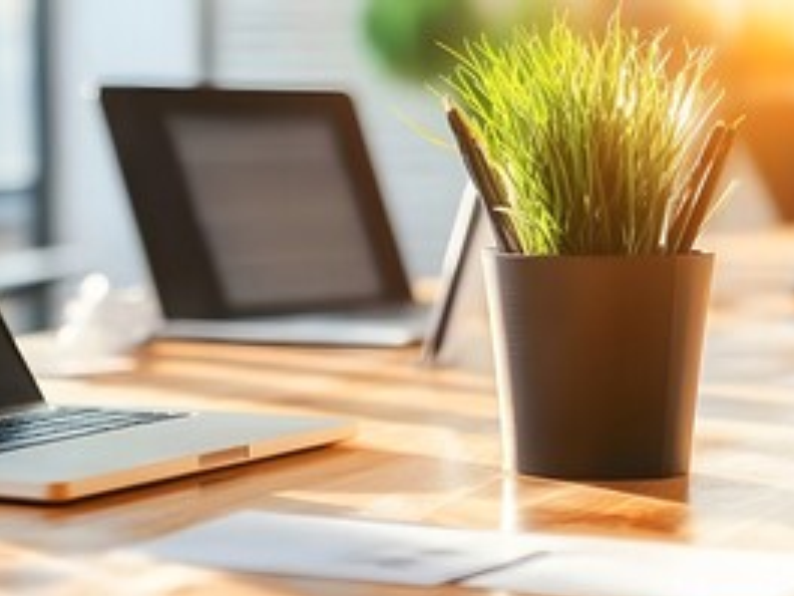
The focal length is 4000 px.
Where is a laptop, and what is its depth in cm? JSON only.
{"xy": [260, 218], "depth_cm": 281.8}
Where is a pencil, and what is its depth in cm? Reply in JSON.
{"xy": [482, 179], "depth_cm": 186.1}
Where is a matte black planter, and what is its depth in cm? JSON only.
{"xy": [600, 362], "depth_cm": 182.5}
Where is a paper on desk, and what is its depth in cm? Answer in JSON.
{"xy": [506, 561], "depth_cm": 160.8}
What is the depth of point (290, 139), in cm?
291.2
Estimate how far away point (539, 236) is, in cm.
183.7
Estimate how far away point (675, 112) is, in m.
1.83
